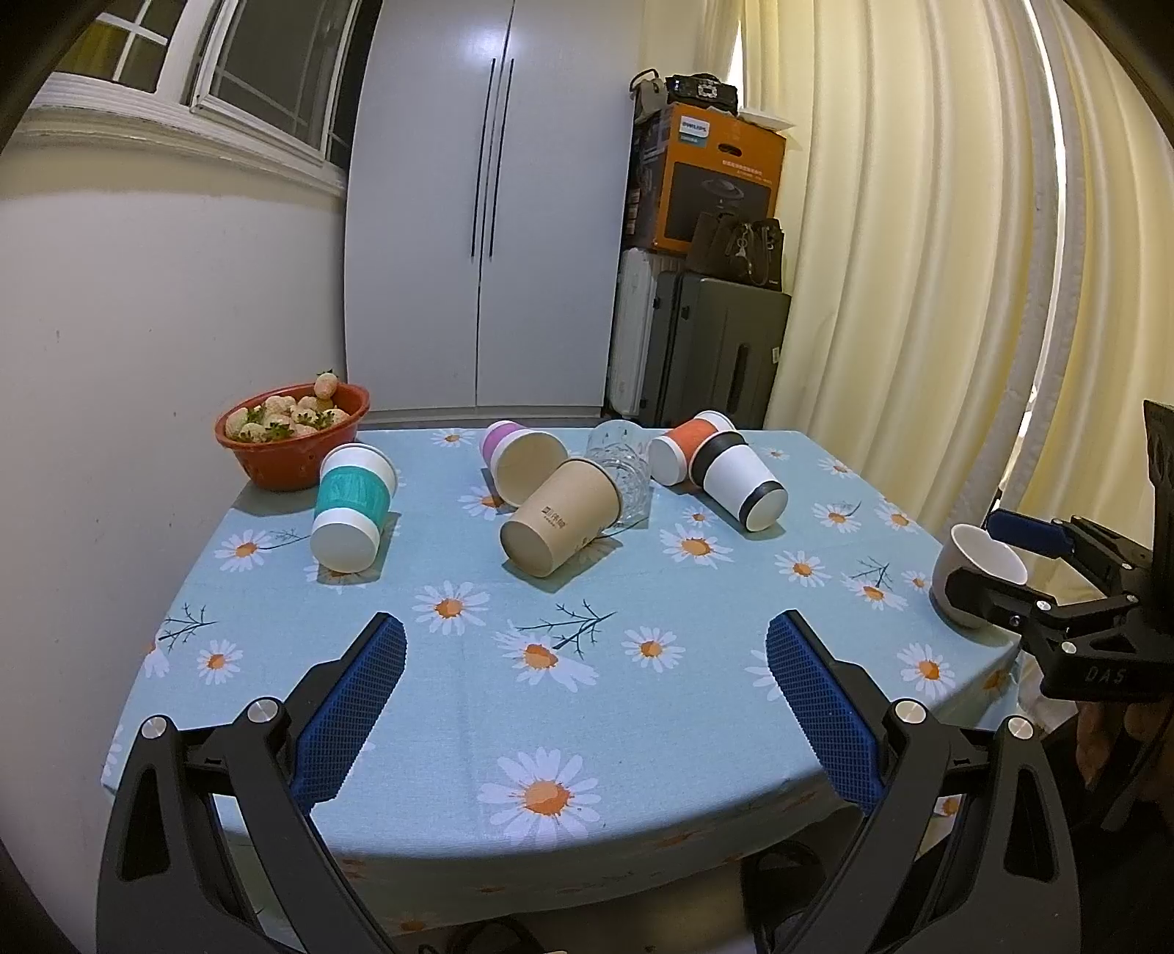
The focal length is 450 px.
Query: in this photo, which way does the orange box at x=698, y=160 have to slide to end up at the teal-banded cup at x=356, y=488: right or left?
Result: left
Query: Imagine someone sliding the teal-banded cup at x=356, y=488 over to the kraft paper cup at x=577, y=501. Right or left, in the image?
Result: right
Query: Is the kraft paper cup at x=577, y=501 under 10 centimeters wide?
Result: yes
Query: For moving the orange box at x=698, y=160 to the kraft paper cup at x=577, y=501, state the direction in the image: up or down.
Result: down
